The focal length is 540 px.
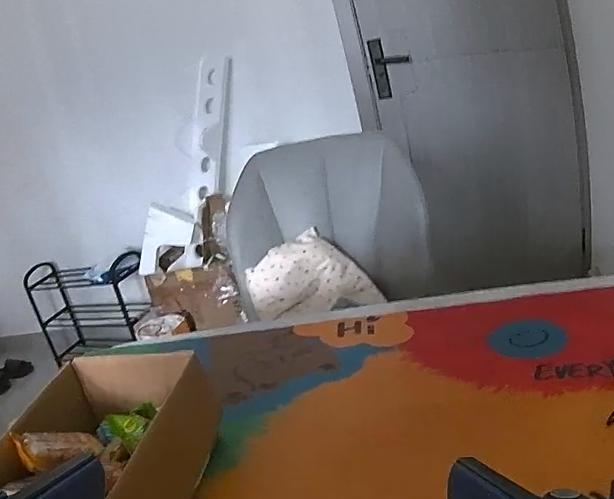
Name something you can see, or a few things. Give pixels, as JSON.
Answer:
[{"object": "snacks", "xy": [81, 444]}]

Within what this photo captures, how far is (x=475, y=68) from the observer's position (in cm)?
190.6

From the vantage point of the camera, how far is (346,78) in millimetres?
2005

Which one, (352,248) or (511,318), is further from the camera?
(352,248)

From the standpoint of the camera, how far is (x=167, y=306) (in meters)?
2.08

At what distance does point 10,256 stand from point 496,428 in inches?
106.10

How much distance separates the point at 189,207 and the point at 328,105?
679 millimetres

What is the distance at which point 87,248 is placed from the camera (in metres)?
2.41

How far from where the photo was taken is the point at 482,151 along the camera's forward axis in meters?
2.01

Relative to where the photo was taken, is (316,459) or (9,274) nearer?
(316,459)

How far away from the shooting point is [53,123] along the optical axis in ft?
7.33

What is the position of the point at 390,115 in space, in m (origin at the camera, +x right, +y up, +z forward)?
(0.319, 0.519, 2.025)

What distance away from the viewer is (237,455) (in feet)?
1.61

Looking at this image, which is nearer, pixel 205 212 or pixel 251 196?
pixel 251 196

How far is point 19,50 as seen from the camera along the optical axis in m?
2.14

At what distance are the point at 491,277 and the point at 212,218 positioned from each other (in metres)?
1.16

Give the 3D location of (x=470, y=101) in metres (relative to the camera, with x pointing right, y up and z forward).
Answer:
(0.621, 0.575, 1.954)

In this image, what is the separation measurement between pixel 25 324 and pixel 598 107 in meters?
2.89
